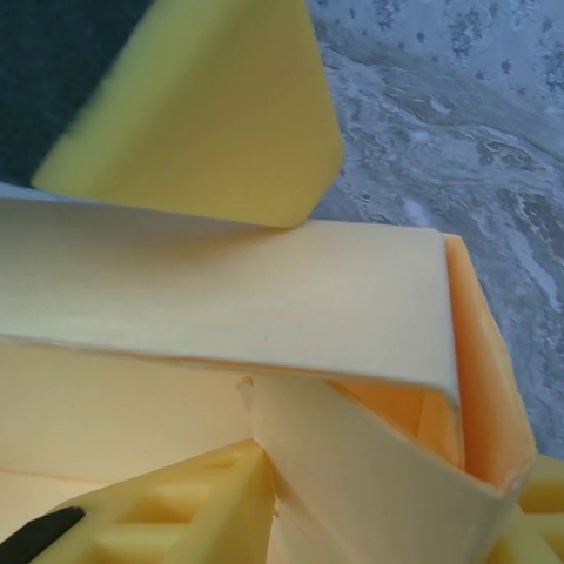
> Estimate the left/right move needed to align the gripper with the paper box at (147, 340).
Left by 1.0 inches
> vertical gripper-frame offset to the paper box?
Up by 1.7 inches
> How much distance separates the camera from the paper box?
2.1 inches
